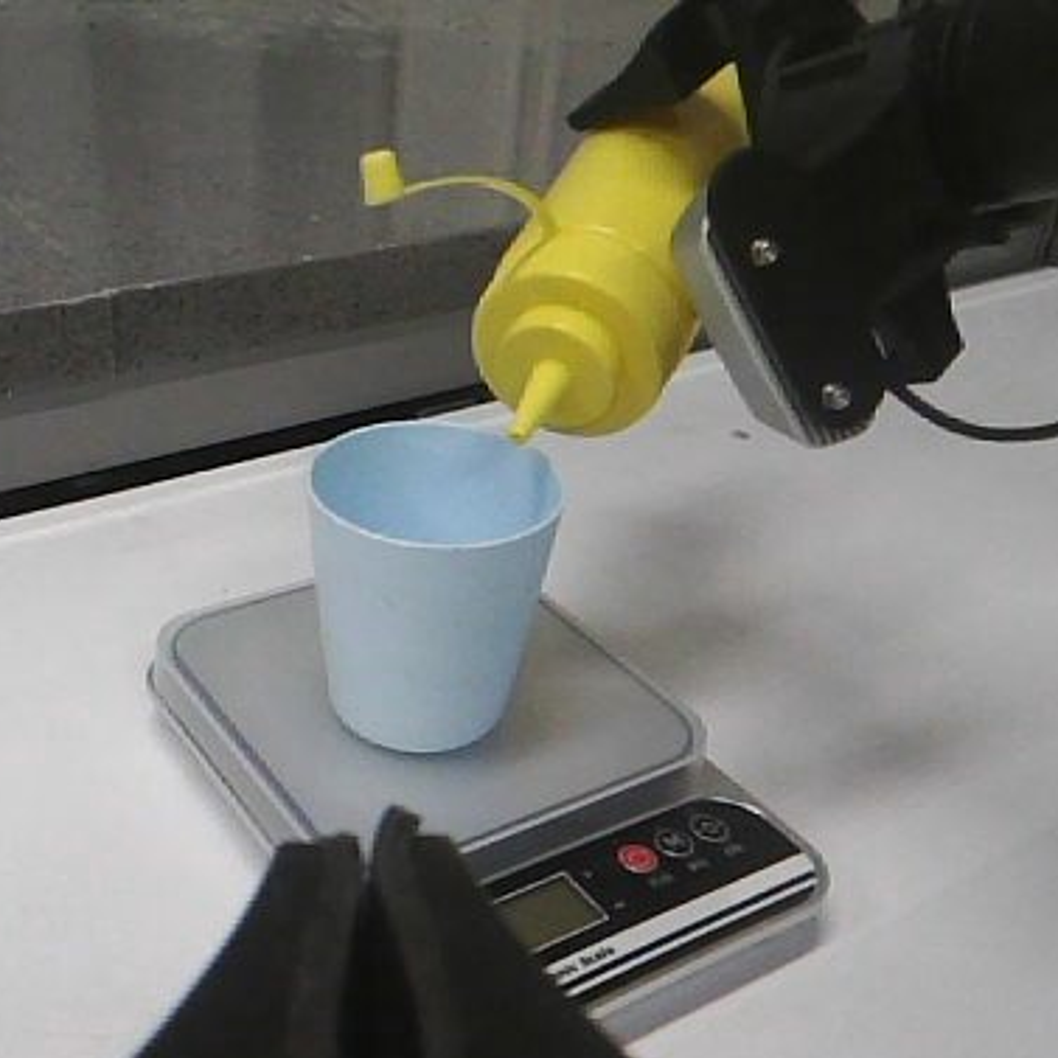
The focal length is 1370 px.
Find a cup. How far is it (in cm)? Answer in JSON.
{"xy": [436, 585], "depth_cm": 37.6}
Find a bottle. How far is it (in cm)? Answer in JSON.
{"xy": [590, 282], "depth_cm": 37.9}
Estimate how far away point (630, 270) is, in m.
0.379
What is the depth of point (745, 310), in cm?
34.4
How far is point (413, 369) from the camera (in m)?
0.707
